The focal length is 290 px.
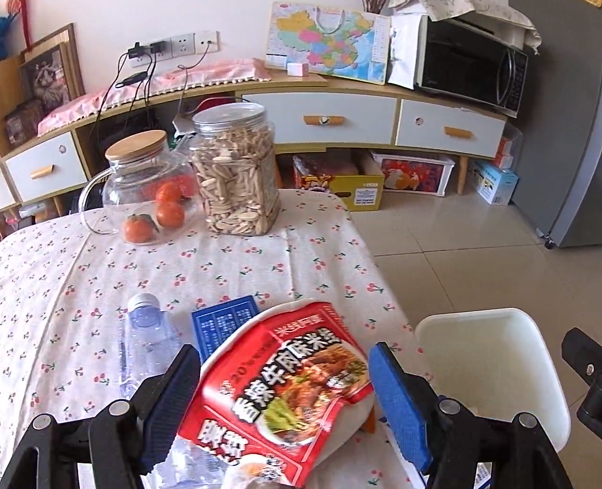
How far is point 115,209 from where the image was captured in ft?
1.067

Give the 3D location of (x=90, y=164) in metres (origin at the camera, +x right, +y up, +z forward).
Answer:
(-0.700, 0.294, 0.777)

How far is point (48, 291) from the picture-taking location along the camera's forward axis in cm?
27.9

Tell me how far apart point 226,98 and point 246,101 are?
0.061 meters

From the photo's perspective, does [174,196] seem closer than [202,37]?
Yes

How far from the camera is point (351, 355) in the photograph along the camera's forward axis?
0.175 metres

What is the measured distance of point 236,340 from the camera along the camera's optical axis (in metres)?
0.172

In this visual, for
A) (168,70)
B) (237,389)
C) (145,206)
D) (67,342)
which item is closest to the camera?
(237,389)

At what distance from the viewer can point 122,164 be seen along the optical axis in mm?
301

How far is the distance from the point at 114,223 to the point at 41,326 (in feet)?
0.558

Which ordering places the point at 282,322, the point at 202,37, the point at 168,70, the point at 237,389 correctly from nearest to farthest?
1. the point at 237,389
2. the point at 282,322
3. the point at 168,70
4. the point at 202,37

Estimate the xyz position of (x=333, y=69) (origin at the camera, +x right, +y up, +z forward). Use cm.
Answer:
(11.9, 61.1, 88.0)

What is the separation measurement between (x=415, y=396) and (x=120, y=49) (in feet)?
4.150

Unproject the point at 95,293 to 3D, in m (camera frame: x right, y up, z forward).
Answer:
(-0.250, -0.053, 0.288)

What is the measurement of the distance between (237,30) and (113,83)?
1.530ft

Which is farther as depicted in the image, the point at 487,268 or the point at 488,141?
the point at 488,141

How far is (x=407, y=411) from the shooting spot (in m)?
0.073

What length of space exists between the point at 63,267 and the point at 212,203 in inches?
9.48

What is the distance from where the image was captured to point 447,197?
109.1 cm

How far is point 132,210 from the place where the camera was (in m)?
0.328

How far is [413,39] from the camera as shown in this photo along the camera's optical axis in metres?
0.678

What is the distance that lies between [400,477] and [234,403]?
0.146m
